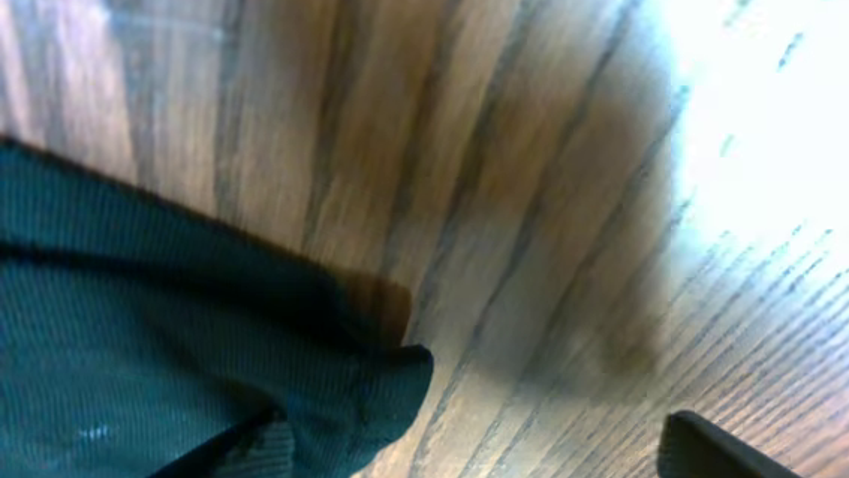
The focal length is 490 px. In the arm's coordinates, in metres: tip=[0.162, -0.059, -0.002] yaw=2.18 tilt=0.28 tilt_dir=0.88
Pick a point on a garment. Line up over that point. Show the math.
Garment: pixel (177, 328)
Going straight down, the gripper lands at: (471, 399)
Offset right in the image ≈ -0.047 m
Offset up in the image ≈ 0.029 m
Image right, in the arm's axes = (cos(yaw), sin(yaw)) = (cos(2.18), sin(2.18)) = (-0.572, 0.820)
Image up, in the arm's axes = (-sin(yaw), cos(yaw)) = (-0.820, -0.572)
Move = offset right × image right + offset up × image up = -0.047 × (-0.572, 0.820) + 0.029 × (-0.820, -0.572) = (0.003, -0.055) m
New position = tip + move = (0.162, -0.059) + (0.003, -0.055) = (0.165, -0.114) m
Distance to move = √(0.003² + (-0.055)²) = 0.055 m
Lined up before moving (within 0.02 m)? 0.055 ≥ 0.02, so no
